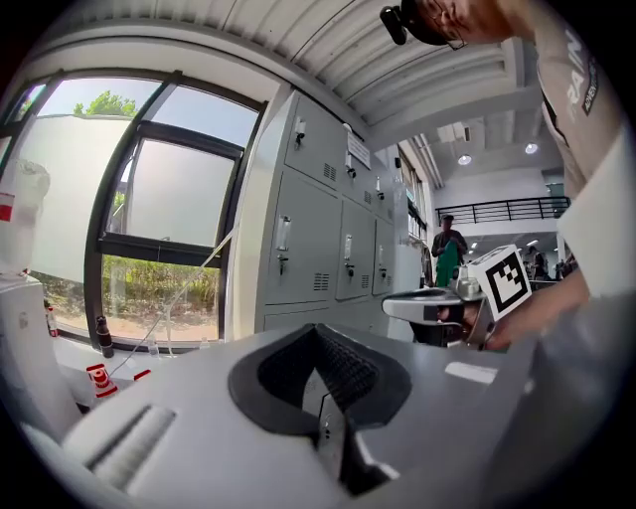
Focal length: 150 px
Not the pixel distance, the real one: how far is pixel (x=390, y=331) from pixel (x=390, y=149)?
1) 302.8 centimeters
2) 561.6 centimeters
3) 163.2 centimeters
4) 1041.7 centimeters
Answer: 1) 302.8 centimeters
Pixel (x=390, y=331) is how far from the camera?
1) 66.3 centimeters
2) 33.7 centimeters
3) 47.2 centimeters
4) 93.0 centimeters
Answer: 4) 93.0 centimeters
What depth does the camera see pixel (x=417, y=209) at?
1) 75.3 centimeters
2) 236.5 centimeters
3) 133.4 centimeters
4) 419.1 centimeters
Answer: 4) 419.1 centimeters
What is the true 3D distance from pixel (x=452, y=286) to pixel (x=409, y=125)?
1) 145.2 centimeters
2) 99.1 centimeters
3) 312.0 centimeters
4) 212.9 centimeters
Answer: 4) 212.9 centimeters
